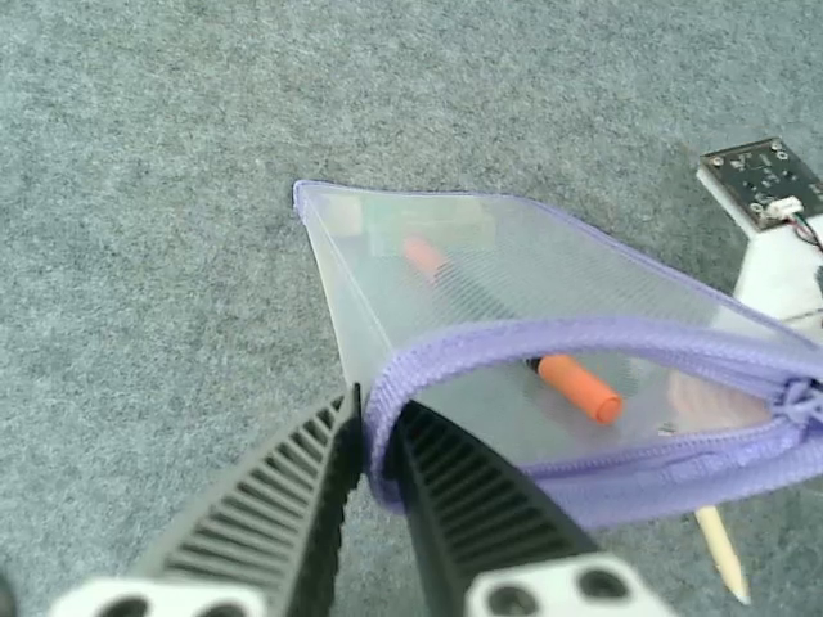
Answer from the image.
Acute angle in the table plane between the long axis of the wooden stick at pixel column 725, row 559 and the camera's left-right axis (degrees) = 68
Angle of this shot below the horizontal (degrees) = 76
